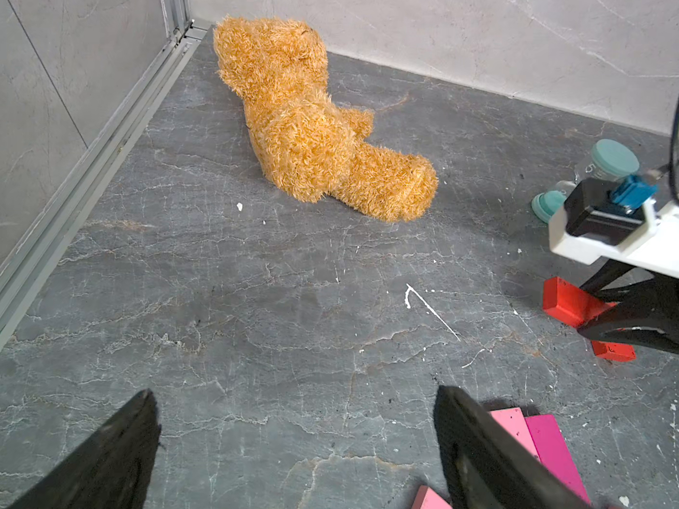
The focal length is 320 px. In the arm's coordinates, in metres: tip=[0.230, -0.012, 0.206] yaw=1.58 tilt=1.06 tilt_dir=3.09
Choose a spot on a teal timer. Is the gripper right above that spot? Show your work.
Teal timer: pixel (611, 162)
Going straight down, the gripper lands at: (272, 442)
Offset right in the picture ≈ 0.330 m
Offset up in the picture ≈ 0.225 m
Picture right, in the arm's axes = (cos(yaw), sin(yaw)) = (cos(1.58), sin(1.58)) = (-0.009, 1.000)
Picture up, in the arm's axes = (-sin(yaw), cos(yaw)) = (-1.000, -0.009)
Move = offset right × picture right + offset up × picture up = 0.330 × (-0.009, 1.000) + 0.225 × (-1.000, -0.009) = (-0.228, 0.328) m
Goal = tip + move = (0.230, -0.012) + (-0.228, 0.328) = (0.002, 0.316) m
Length of the move = √((-0.228)² + 0.328²) = 0.399 m
Lined up (within 0.02 m)? 0.399 ≥ 0.02, so no
